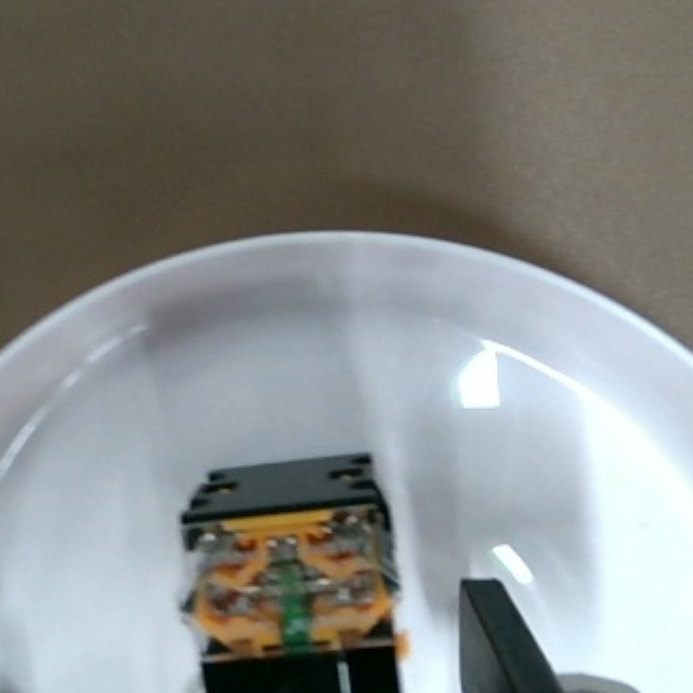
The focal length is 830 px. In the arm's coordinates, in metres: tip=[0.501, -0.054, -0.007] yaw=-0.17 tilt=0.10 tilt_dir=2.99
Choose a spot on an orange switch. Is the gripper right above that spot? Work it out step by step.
Orange switch: at (292, 600)
Spot straight below the gripper: (216, 596)
Error right in the image: about 0.017 m
Error up in the image: about 0.014 m
Image right, in the arm's axes = (cos(yaw), sin(yaw)) = (cos(-0.17), sin(-0.17)) = (0.986, -0.169)
Image up, in the arm's axes = (-sin(yaw), cos(yaw)) = (0.169, 0.986)
Move = error right * image right + error up * image up = 0.017 * (0.986, -0.169) + 0.014 * (0.169, 0.986) = (0.019, 0.011) m
Target = tip + move = (0.501, -0.054) + (0.019, 0.011) = (0.520, -0.043) m
Distance to move = sqrt(0.019^2 + 0.011^2) = 0.022 m
Lined up (within 0.02 m)? 0.022 >= 0.02, so no
